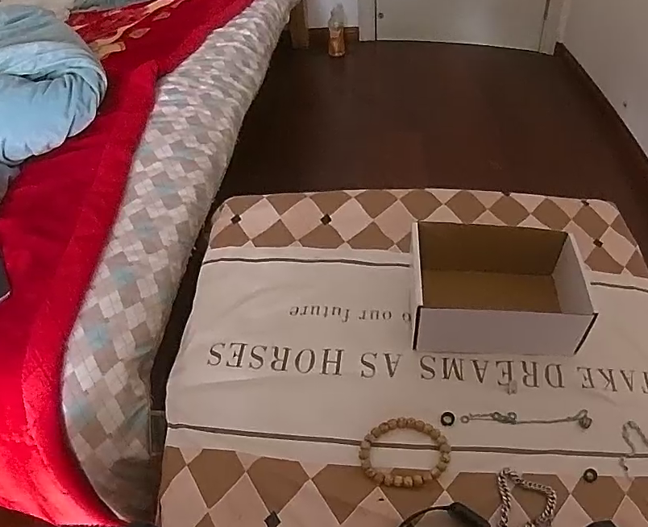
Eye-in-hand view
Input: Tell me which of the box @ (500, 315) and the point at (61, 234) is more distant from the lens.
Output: The point at (61, 234) is the more distant one.
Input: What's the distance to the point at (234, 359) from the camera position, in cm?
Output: 50.3 cm from the camera.
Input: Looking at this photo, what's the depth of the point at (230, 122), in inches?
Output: 35.8 in from the camera.
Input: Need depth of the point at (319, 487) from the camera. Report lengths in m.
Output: Estimated at 0.401 m.
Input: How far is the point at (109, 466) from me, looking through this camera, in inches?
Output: Maybe 19.4 in.
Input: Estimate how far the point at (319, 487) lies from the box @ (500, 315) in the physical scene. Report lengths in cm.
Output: Close to 22.9 cm.
